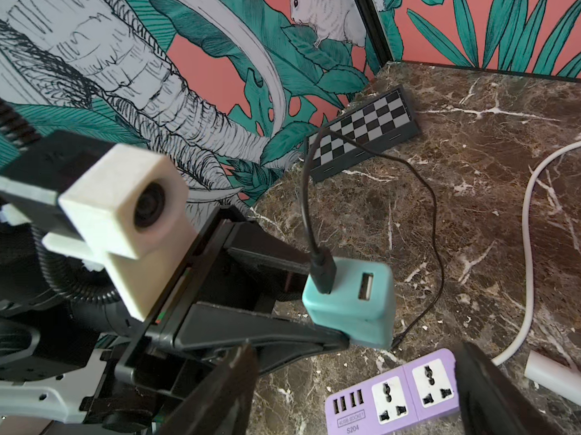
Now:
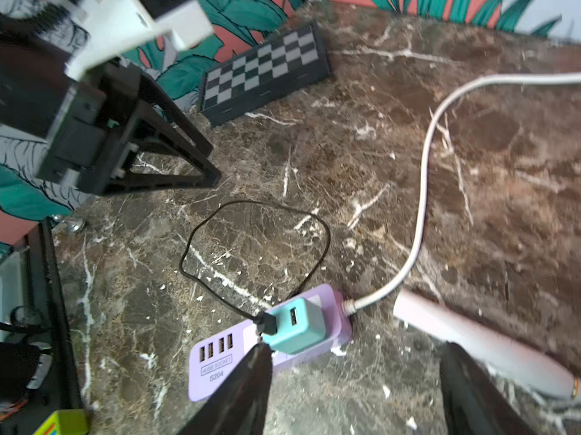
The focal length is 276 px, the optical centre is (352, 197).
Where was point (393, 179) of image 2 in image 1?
[499, 236]
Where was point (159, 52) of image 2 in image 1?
[270, 122]
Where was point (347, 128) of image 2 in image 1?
[444, 185]
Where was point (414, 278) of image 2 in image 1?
[538, 339]
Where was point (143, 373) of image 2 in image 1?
[283, 406]
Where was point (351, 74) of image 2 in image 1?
[440, 133]
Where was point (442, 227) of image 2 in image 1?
[561, 287]
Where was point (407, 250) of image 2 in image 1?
[524, 308]
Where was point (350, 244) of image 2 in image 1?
[464, 299]
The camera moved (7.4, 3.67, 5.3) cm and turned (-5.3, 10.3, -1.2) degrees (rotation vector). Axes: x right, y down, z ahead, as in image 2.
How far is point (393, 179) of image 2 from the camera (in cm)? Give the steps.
Match in image 1: (499, 236)
Lens distortion: small
Without the rotation = (499, 236) rotated by (5.3, -10.3, 1.2) degrees = (439, 211)
Shift in x = 439 - 393 = 46 px
Pixels from centre = 439 - 352 = 87 px
Depth = (focal length × move right - pixels from centre × move ahead) / shift = (276 × 7.4 - 87 × 5.3) / 46 = (2042.4 - 461.1) / 46 = 1581.3 / 46 = 34.4 cm
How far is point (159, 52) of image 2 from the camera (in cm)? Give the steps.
Match in image 1: (270, 122)
Lens distortion: small, but non-square pixels can throw off triangulation
Depth ≈ 54.1 cm
